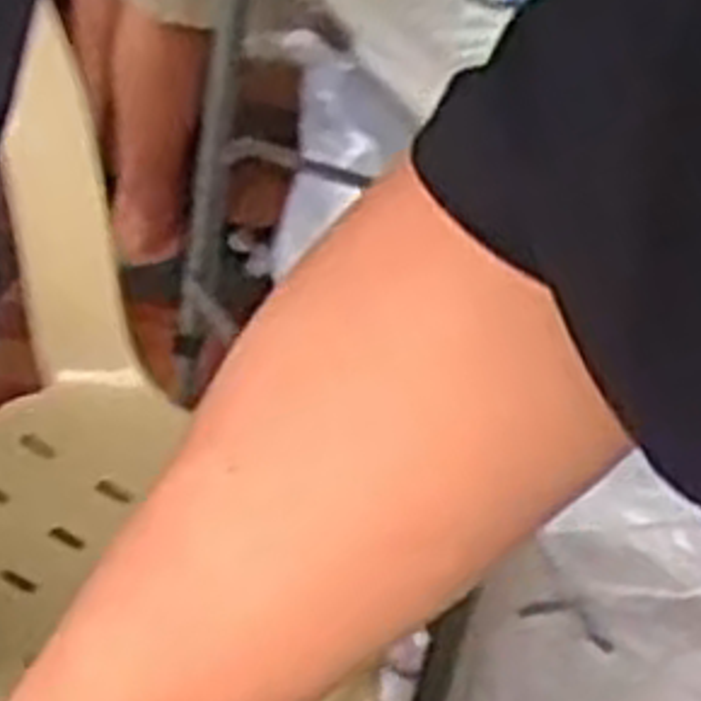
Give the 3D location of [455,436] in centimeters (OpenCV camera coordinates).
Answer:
(2.4, 2.0, 39.7)

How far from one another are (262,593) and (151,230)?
5.187 ft

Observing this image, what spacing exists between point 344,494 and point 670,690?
72.6 centimetres

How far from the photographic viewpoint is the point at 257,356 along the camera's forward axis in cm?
39.4

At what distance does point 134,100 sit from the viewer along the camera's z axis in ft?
6.069

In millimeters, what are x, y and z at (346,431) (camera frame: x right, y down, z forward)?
(-1, 19, 393)

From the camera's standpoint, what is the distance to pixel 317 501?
396 millimetres

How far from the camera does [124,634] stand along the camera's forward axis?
0.403 m

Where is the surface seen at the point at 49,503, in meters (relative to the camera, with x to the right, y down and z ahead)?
(-0.208, 0.107, 1.149)

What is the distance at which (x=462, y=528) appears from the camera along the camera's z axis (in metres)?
0.406

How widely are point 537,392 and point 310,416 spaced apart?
0.053m

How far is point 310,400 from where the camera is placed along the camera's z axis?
1.283ft

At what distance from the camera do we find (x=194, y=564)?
0.402 m

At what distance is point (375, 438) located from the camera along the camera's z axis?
0.393m

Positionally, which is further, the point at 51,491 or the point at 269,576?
the point at 51,491

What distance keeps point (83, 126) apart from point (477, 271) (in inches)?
33.36

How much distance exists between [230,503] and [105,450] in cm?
79.4

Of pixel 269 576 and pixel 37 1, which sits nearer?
pixel 269 576

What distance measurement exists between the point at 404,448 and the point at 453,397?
0.054ft

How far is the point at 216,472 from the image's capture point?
40.0 cm
